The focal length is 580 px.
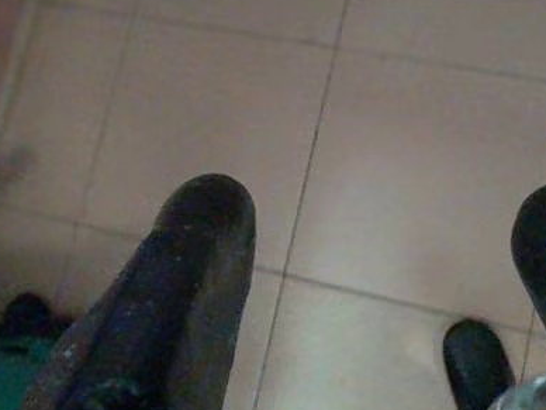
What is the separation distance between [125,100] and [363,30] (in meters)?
0.319

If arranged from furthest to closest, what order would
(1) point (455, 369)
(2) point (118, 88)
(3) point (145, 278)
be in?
(2) point (118, 88) > (1) point (455, 369) > (3) point (145, 278)

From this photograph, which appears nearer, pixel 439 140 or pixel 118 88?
pixel 439 140

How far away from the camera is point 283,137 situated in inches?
27.27

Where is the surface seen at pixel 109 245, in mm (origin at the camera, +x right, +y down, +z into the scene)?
(-202, 50, 749)

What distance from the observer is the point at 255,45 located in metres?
0.714

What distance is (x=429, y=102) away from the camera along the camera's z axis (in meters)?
0.647

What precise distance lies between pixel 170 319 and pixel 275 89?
65.4 centimetres

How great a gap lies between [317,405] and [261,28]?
0.456 meters

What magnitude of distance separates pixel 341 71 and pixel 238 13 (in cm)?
15.7

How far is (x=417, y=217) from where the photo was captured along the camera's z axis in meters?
0.645

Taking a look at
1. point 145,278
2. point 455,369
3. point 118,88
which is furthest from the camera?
point 118,88

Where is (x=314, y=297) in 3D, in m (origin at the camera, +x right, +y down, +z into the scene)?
(0.049, 0.107, 0.671)

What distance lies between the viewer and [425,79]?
650mm

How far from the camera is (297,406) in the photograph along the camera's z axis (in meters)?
0.666

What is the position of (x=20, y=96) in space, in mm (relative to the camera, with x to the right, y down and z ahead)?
(-337, -148, 807)

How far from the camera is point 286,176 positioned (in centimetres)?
68.7

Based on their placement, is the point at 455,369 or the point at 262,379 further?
the point at 262,379

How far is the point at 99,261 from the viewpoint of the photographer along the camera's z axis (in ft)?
2.464

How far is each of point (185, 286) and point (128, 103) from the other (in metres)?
0.724

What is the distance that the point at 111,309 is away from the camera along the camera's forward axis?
0.068m

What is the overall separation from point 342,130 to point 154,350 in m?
0.630

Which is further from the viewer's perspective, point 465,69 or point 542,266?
point 465,69
